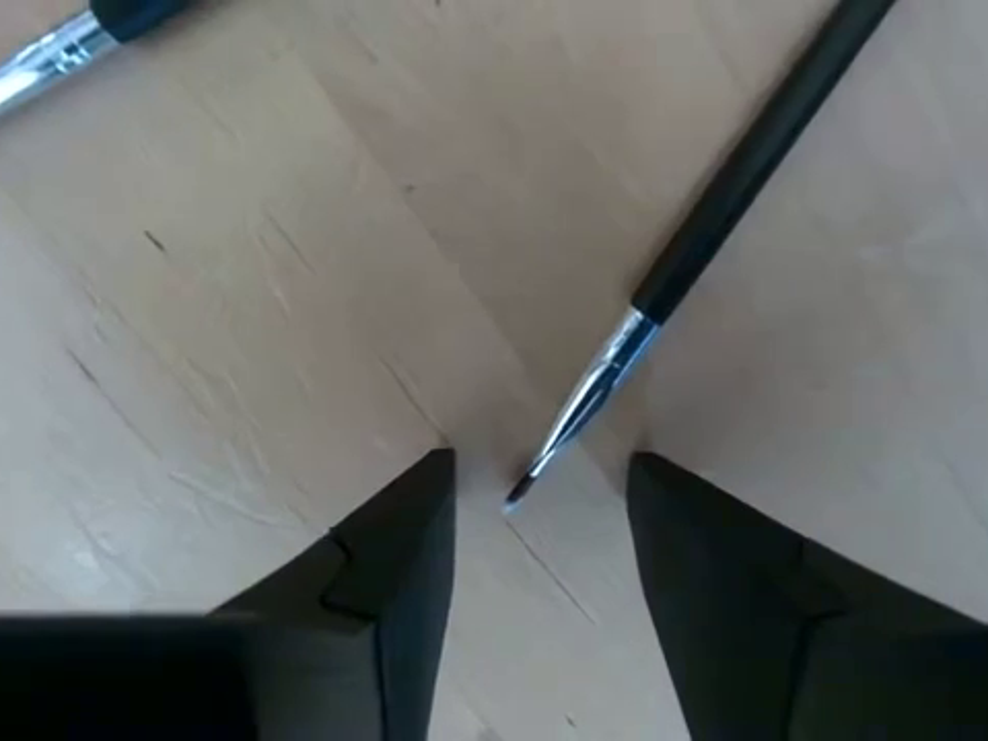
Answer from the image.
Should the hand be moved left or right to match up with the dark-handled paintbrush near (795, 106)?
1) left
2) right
2)
